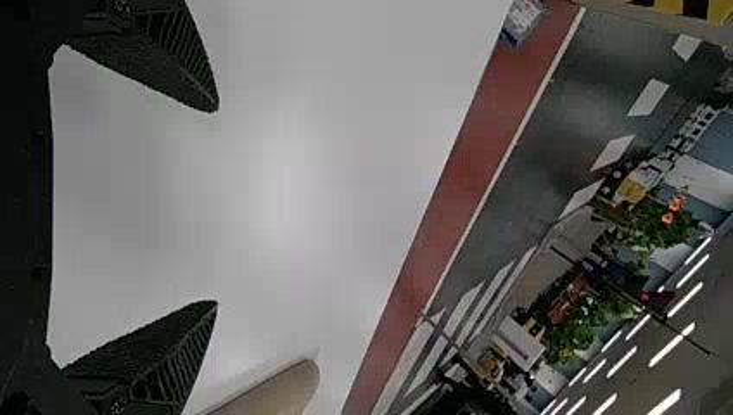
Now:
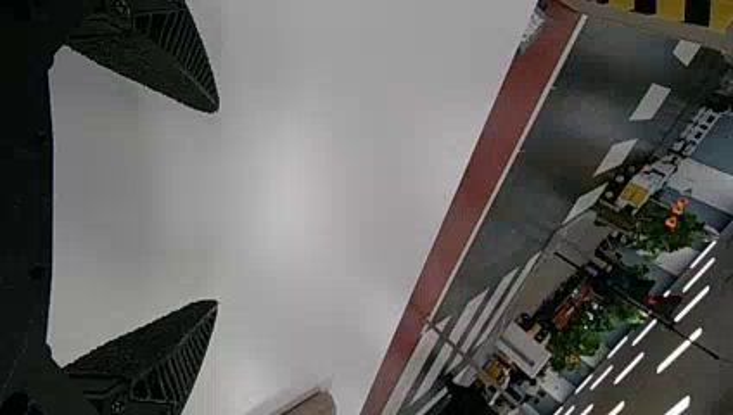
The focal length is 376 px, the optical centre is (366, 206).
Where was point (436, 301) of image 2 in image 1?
[431, 293]
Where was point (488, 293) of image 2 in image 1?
[483, 286]
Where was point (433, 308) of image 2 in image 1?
[427, 300]
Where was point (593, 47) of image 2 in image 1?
[592, 40]
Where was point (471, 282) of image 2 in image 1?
[466, 275]
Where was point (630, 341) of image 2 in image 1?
[623, 336]
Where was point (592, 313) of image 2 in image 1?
[587, 308]
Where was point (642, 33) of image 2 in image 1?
[641, 27]
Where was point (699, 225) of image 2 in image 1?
[695, 222]
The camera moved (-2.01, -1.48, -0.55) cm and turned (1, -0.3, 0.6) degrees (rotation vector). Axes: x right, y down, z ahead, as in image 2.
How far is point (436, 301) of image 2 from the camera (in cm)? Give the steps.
In image 1: (431, 293)
Lens distortion: small
With the camera's turn undone = (431, 293) rotated by (-1, 0.3, -0.6) degrees = (434, 299)
Shift in x = 434 - 436 = -2 px, too small to triangulate
Depth ≈ 355.2 cm
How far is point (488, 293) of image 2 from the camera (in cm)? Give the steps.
In image 1: (483, 286)
Lens distortion: small
With the camera's turn undone = (483, 286) rotated by (-1, 0.3, -0.6) degrees = (486, 292)
Shift in x = 486 - 488 = -2 px, too small to triangulate
Depth ≈ 496.5 cm
